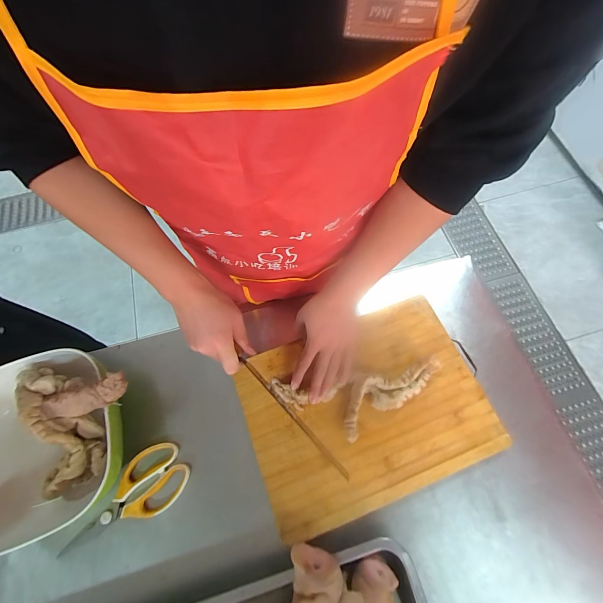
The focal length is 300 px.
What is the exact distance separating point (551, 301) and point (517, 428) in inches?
50.51

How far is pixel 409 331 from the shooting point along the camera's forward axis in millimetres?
538

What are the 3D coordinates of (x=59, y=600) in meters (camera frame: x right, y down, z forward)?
(-0.343, 0.424, 0.421)

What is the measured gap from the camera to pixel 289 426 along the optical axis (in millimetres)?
464

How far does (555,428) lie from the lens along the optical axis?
0.489 m

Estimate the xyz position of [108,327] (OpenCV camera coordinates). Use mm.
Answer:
(-914, 122, 1413)

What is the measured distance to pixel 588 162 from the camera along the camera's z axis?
5.301ft

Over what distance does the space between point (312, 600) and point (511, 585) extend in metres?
0.287

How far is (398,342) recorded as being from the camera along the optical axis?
53.4 centimetres

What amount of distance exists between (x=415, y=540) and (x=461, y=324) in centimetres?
35.8

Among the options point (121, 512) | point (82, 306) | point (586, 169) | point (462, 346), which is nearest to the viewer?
point (121, 512)

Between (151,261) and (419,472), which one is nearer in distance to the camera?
(151,261)

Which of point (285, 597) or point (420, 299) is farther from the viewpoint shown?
point (420, 299)

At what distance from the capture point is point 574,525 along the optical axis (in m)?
0.440

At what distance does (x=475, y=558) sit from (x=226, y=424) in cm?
42.5

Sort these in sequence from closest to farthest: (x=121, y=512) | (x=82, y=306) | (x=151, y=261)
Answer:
(x=151, y=261) → (x=121, y=512) → (x=82, y=306)

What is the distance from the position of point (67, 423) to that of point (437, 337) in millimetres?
601

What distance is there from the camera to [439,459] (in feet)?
1.500

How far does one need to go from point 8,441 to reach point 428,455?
2.201 feet

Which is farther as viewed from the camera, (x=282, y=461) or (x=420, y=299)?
(x=420, y=299)

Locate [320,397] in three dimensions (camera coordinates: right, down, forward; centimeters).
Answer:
(3.0, 15.4, 48.0)

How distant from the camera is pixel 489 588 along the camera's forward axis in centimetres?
41.4

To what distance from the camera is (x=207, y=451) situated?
513 millimetres
